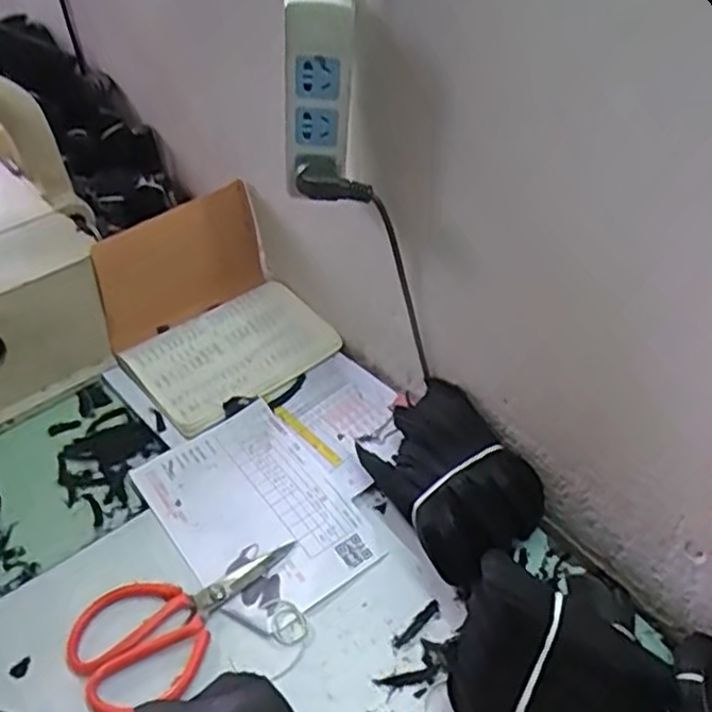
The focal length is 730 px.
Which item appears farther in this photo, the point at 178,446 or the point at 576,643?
the point at 178,446

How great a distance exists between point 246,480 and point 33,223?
326 mm

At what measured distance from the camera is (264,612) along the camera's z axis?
0.59 meters

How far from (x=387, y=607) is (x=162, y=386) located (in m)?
0.32

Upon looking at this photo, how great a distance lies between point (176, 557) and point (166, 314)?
0.27 m

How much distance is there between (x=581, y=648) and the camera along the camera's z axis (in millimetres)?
528

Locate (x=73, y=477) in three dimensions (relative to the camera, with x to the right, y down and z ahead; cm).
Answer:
(-26.2, 11.3, 68.6)

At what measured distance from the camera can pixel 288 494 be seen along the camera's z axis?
66.6cm

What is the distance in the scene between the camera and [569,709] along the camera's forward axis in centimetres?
52.7

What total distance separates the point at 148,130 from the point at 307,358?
1.214 ft

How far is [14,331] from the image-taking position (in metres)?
0.68

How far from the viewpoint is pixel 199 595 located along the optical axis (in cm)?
59.5

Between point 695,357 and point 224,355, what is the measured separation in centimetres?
48.3

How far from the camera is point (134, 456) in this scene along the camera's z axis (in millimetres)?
707

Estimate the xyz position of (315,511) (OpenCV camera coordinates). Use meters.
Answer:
(-0.036, 0.138, 0.652)

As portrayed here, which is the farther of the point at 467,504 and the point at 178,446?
the point at 178,446

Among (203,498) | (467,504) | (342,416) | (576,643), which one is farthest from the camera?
(342,416)

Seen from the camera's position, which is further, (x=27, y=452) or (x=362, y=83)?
(x=27, y=452)

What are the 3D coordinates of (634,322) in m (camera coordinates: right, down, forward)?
(0.273, -0.033, 0.711)

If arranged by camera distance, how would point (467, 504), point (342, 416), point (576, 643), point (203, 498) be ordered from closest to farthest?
point (576, 643) → point (467, 504) → point (203, 498) → point (342, 416)

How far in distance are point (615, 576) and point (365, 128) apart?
431 mm

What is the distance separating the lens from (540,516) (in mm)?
643

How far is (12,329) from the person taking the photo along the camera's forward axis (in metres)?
0.68
